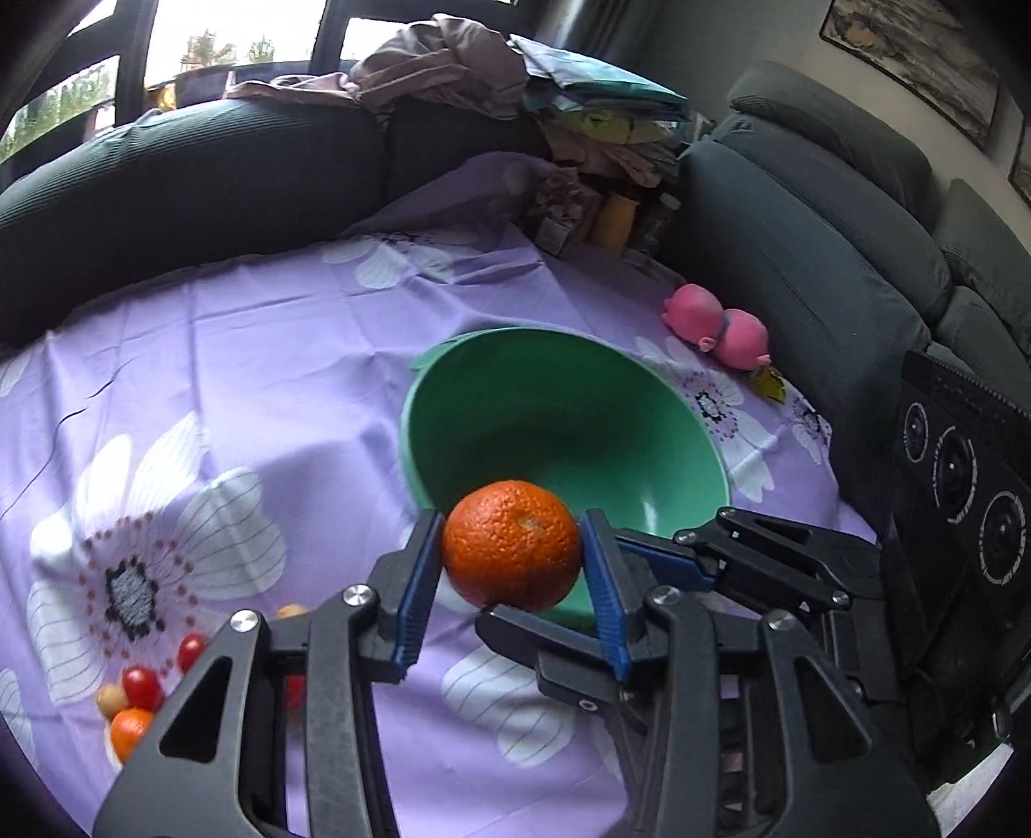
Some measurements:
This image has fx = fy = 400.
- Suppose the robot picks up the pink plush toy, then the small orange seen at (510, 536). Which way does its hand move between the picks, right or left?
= left
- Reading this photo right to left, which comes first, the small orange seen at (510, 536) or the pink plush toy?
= the pink plush toy
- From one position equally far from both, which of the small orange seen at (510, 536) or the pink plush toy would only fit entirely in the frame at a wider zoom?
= the pink plush toy
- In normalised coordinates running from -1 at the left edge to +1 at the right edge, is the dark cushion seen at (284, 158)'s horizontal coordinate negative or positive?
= negative
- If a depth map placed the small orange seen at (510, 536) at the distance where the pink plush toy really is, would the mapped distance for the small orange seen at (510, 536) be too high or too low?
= too high
